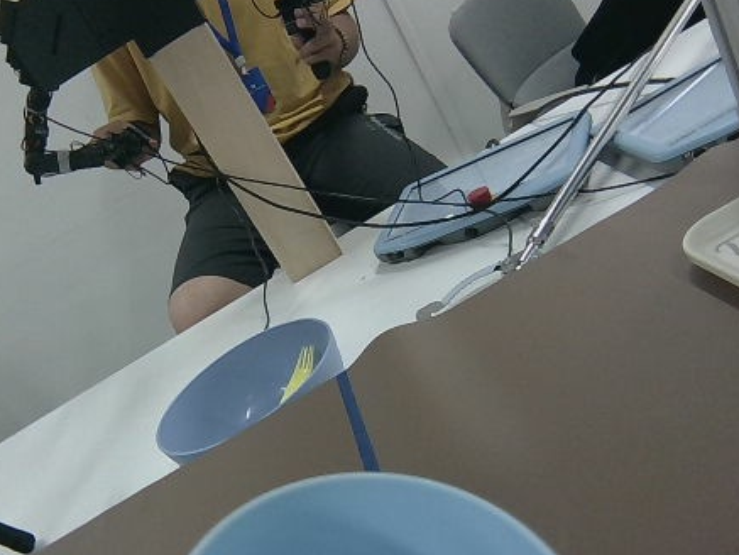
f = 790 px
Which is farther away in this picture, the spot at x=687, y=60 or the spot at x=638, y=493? the spot at x=687, y=60
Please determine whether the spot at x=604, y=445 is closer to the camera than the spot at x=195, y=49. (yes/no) yes
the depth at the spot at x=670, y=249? about 54.7 centimeters
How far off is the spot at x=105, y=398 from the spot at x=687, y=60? about 98.7 centimeters
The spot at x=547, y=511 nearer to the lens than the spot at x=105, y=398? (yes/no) yes
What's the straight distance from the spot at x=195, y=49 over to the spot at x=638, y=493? about 92.5 centimeters
